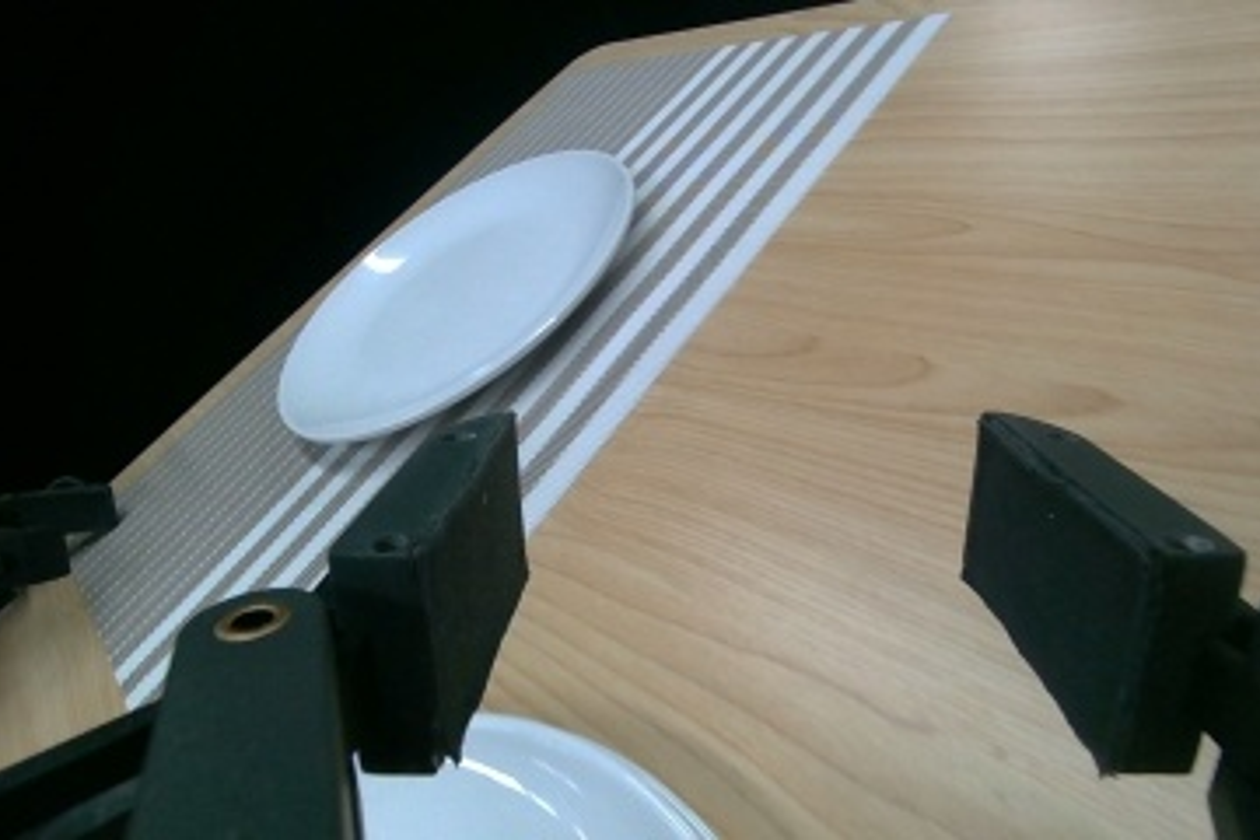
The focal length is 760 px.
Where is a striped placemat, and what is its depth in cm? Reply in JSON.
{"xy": [726, 120], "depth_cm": 39.6}
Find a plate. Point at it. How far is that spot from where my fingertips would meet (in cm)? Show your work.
Where the fingertips would meet: pixel (744, 463), depth ≈ 11.2 cm
Plate: pixel (453, 299), depth ≈ 39.5 cm
Forward = object depth − fingertip depth = 39.5 − 11.2 = 28.3 cm
Right of the fingertips ≈ -12.9 cm
Down from the fingertips ≈ -6.9 cm
Straight-line distance = √(forward² + right² + down²) = √(28.3² + (-12.9)² + (-6.9)²) = 31.9 cm
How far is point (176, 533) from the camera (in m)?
0.361
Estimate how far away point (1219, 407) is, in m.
0.177
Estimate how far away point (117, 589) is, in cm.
35.0
